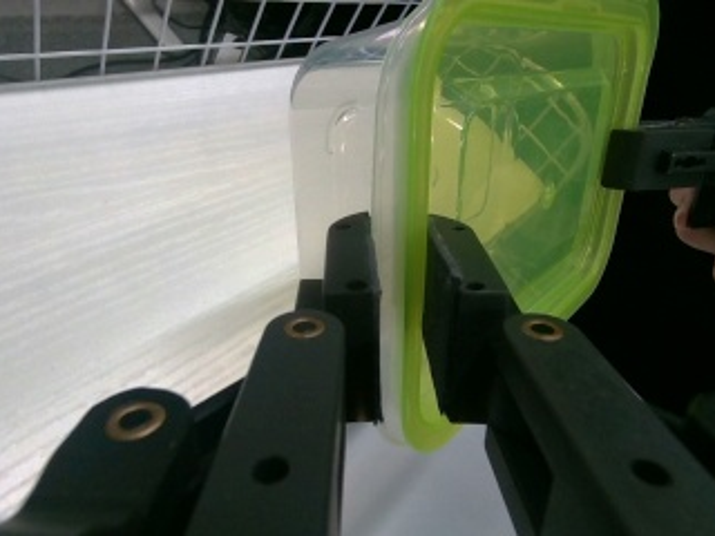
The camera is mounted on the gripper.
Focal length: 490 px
Seen from the camera, the spot at pixel (644, 481) lies at a depth of five centimetres.
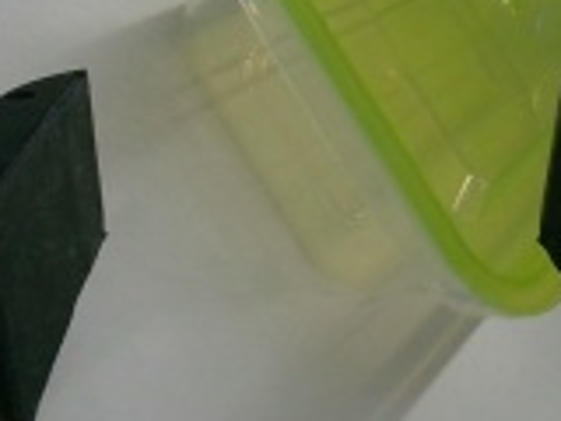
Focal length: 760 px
Seen from the camera, the spot at pixel (520, 324) lies at a depth of twenty-three centimetres.
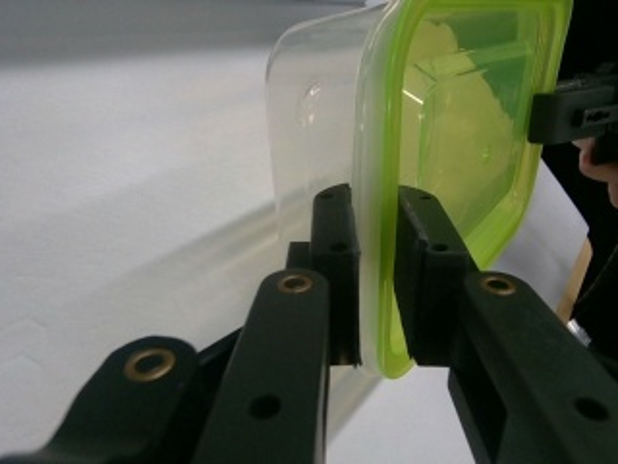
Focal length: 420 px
Seen from the camera, the spot at pixel (22, 426) lies at a depth of twelve centimetres.
